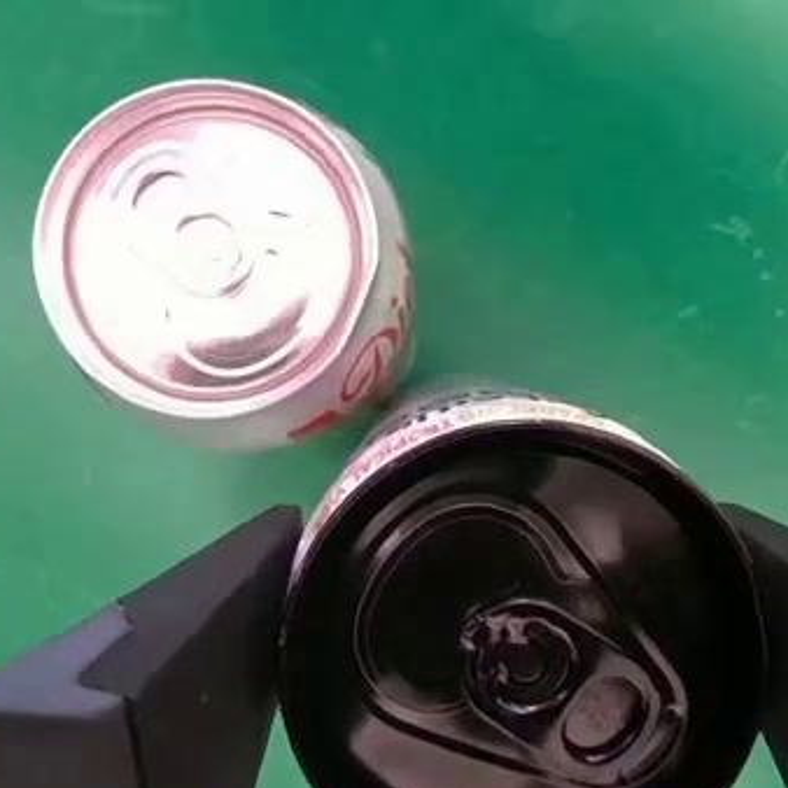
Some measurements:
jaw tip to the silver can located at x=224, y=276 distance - 6.2 centimetres
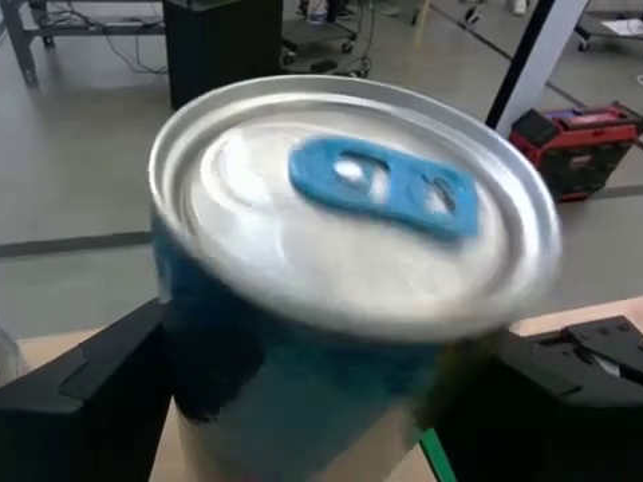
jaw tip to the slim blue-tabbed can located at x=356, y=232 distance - 4.9 centimetres
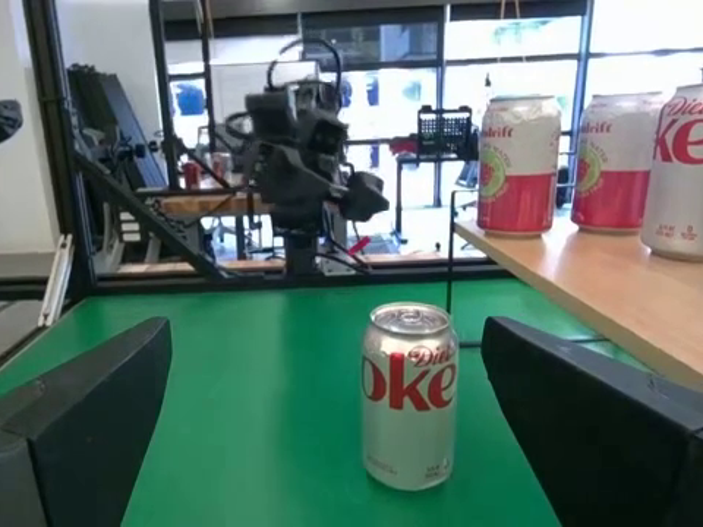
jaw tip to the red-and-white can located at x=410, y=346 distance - 21.5 centimetres
